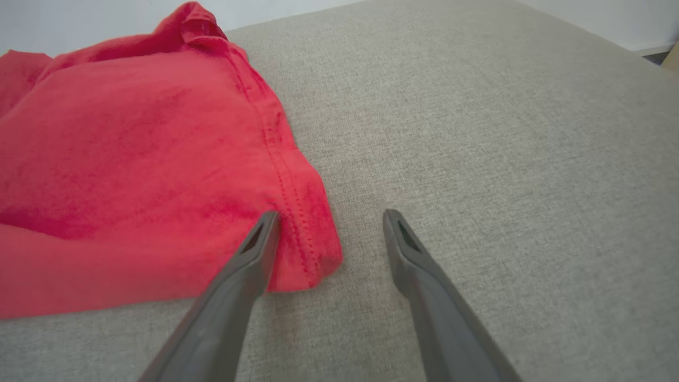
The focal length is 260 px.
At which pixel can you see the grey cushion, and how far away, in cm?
(478, 158), 14.0 cm

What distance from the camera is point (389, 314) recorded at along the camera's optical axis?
0.347 ft

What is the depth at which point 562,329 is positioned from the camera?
9.6cm

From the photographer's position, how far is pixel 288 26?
11.21 inches

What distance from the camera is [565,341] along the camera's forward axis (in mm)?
94

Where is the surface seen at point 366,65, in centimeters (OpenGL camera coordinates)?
(2.0, 11.6, -20.5)

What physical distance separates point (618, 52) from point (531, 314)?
23.4cm

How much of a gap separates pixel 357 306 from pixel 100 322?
0.12 metres

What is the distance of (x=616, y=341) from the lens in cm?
9.2

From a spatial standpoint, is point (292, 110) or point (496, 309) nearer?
point (496, 309)

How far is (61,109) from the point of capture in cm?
14.0

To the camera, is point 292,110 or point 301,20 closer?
point 292,110

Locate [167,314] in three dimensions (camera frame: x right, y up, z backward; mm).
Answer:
(-78, -46, -115)

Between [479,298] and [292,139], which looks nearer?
[479,298]

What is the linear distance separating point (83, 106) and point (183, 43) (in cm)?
13.5

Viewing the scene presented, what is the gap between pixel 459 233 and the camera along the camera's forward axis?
0.393 ft

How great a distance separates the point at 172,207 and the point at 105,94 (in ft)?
0.28

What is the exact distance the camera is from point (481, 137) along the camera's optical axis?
14.8cm
